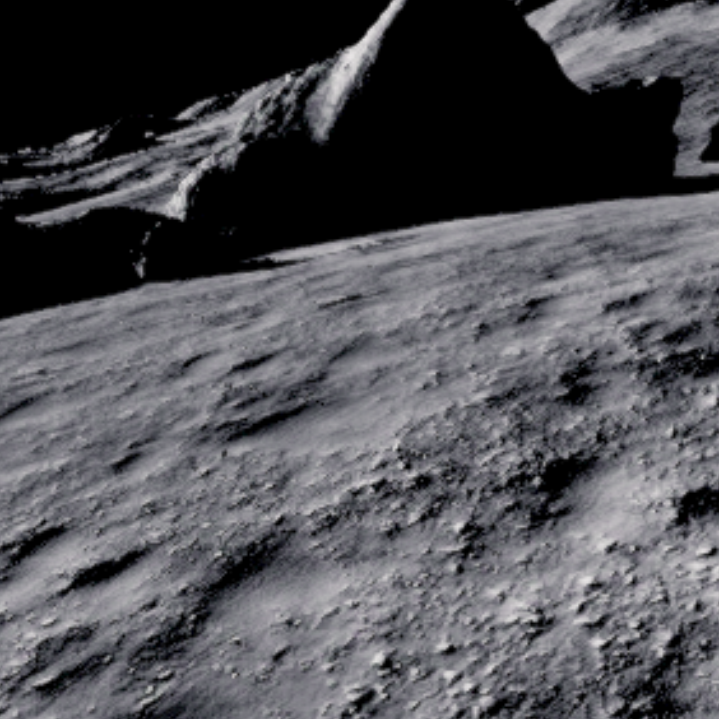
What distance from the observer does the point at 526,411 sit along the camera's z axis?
6644mm

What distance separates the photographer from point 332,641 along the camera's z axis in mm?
4309

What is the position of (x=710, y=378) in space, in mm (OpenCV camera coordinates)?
(2769, 199, 6520)

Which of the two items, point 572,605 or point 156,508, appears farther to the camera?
point 156,508

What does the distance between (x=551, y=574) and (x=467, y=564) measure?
1.72ft

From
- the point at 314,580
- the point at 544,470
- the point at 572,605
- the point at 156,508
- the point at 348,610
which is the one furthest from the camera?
the point at 156,508

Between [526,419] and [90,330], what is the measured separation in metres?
8.71

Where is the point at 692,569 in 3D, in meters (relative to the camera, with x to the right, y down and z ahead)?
(1.78, 1.14, 4.21)

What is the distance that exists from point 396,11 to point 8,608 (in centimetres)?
2111

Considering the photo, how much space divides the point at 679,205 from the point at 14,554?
12417 millimetres

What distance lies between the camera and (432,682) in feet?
12.5

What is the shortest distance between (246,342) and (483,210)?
1078 centimetres

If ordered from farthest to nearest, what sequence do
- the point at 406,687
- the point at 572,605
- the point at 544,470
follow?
the point at 544,470 > the point at 572,605 > the point at 406,687

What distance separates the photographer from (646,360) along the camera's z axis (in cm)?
713

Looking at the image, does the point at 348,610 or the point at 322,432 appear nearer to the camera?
the point at 348,610

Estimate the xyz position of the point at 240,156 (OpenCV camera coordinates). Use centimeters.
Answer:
(-335, -541, 2475)

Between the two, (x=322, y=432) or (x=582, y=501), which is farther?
(x=322, y=432)

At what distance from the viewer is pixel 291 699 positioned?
12.9 feet

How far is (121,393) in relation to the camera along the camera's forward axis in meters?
9.60

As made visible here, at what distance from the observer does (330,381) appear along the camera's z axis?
8400 millimetres

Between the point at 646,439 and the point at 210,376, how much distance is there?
5.26m

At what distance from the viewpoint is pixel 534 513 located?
5.14m

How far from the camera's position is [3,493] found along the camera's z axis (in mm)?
7579
